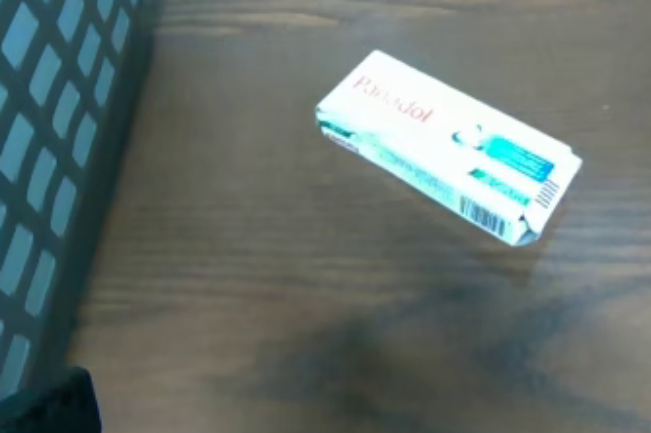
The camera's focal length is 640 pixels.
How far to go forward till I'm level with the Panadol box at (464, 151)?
~21.0 cm

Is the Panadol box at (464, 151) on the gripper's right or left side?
Right

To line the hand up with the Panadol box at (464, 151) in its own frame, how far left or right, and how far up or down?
Right by 3.7 cm / down by 5.1 cm

